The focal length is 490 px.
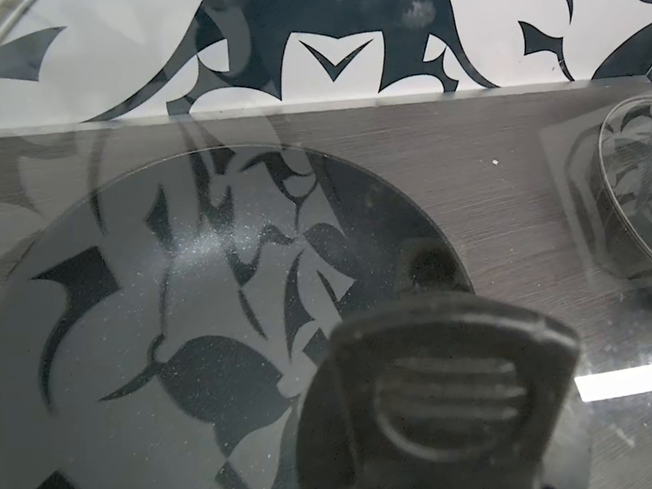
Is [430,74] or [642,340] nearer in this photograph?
[642,340]

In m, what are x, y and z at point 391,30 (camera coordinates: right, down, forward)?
(0.080, -0.235, 0.566)

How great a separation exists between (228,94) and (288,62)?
0.07 metres

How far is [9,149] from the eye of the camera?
20.52 inches

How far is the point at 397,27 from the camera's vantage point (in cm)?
56.6

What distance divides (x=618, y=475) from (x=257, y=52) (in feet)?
1.74

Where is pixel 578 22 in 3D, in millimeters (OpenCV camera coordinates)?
(359, -298, 631)

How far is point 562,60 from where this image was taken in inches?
26.65

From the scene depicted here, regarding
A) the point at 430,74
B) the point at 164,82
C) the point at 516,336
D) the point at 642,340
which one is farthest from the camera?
the point at 430,74

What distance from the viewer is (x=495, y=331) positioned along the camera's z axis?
78 millimetres

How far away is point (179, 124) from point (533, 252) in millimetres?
402

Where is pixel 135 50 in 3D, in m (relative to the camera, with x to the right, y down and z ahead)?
(-0.172, -0.173, 0.515)

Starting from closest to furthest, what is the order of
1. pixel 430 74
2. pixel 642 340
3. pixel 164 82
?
pixel 642 340 < pixel 164 82 < pixel 430 74

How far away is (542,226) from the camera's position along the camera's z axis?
53.3 cm

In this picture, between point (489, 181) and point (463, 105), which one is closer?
point (489, 181)

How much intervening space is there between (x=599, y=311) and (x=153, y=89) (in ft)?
1.70

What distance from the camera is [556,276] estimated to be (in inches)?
19.55

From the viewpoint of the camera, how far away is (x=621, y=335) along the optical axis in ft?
1.52

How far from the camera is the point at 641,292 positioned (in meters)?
0.49

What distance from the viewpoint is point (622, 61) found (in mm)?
720

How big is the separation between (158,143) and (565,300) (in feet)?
1.47

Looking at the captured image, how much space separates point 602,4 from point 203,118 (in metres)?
0.55

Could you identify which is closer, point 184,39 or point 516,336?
point 516,336
